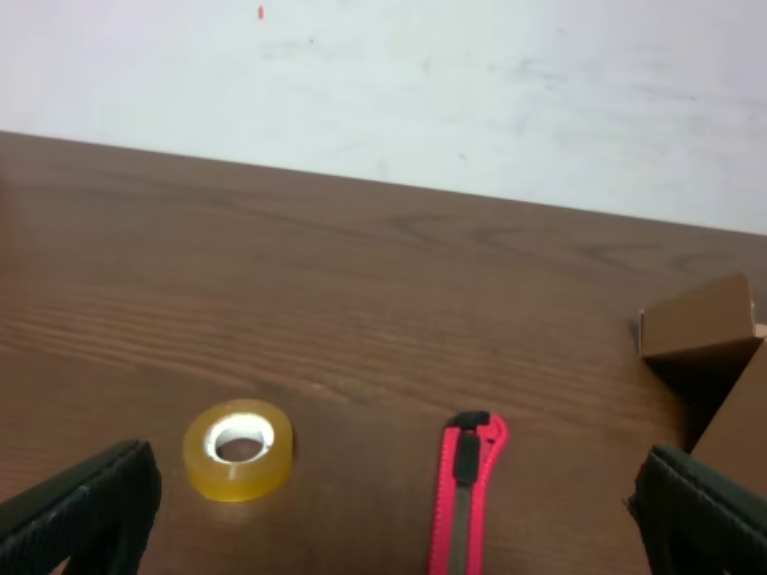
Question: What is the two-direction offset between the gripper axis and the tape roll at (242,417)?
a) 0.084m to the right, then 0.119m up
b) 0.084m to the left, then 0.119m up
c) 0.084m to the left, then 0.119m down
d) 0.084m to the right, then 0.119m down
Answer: c

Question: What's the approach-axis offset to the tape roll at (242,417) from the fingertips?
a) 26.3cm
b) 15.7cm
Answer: b

